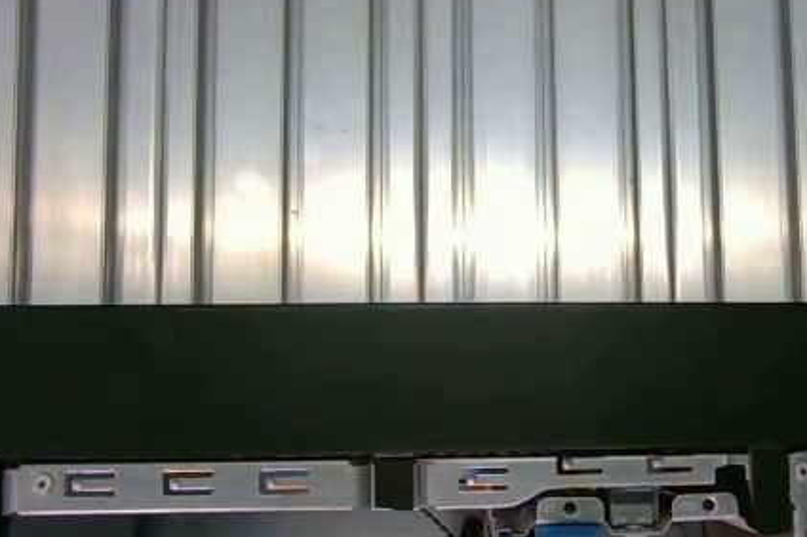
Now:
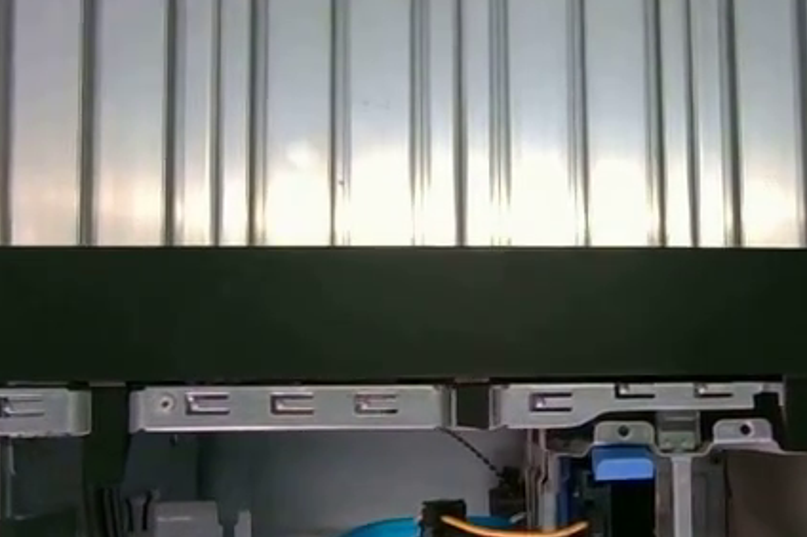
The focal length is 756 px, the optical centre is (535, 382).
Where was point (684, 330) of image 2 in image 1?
[636, 397]
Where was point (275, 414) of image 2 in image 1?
[168, 494]
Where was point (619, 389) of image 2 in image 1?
[562, 464]
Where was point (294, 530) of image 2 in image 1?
out of view
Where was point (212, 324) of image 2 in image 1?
[95, 393]
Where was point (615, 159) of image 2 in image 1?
[587, 186]
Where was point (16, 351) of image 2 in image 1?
out of view
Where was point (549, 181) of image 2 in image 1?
[516, 210]
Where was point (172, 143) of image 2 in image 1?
[113, 170]
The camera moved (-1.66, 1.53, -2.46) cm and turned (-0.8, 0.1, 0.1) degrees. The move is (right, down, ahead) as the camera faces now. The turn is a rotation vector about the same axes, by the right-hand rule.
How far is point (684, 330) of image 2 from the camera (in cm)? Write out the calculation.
Same point in image 1: (636, 397)
Lens distortion: small
With the camera's turn undone = (636, 397) rotated by (0.8, -0.1, -0.1) degrees = (635, 386)
Parallax in y = 386 - 330 = 56 px
Pixels from centre = 386 - 382 = 4 px
Depth = (focal length * move down - pixels from centre * move ahead) / parallax = (756 * 1.53 - 4 * (-2.46)) / 56 = (1156.68 - (-9.84)) / 56 = 1166.52 / 56 = 20.8 cm
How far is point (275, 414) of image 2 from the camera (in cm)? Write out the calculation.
Same point in image 1: (168, 494)
Lens distortion: small
With the camera's turn undone = (168, 494) rotated by (0.8, -0.1, -0.1) degrees = (167, 484)
Parallax in x = 167 - 275 = -108 px
Pixels from centre = 167 - 535 = -368 px
Depth = (focal length * move right - pixels from centre * move ahead) / parallax = (756 * (-1.66) - (-368) * (-2.46)) / (-108) = (-1254.96 - 905.28) / (-108) = -2160.24 / (-108) = 20.0 cm
